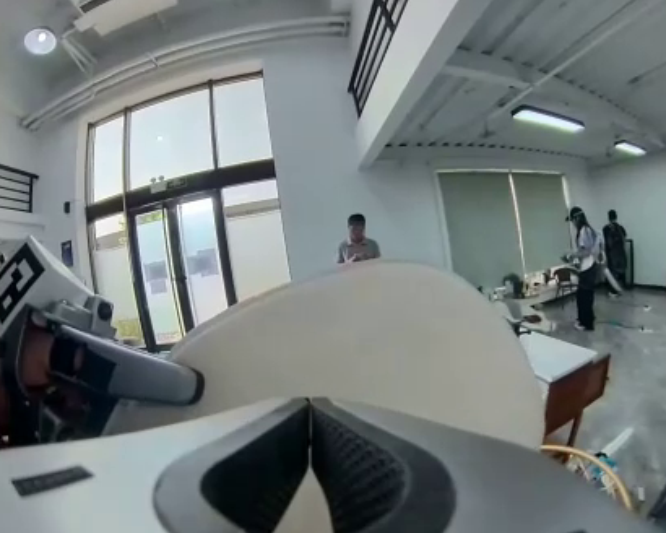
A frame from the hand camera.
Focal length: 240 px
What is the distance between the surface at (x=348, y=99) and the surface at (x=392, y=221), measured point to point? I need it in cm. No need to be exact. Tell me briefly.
The surface at (x=348, y=99) and the surface at (x=392, y=221) sit about 204 cm from each other.
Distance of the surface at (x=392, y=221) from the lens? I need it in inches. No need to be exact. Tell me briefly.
The camera is separated from the surface at (x=392, y=221) by 140 in.
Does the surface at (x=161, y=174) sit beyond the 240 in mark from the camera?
No
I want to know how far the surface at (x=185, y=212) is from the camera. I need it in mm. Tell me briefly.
Looking through the camera, the surface at (x=185, y=212) is about 3461 mm away.
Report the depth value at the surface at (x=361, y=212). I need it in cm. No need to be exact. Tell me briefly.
The surface at (x=361, y=212) appears at a camera distance of 350 cm.
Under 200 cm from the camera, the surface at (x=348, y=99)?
No
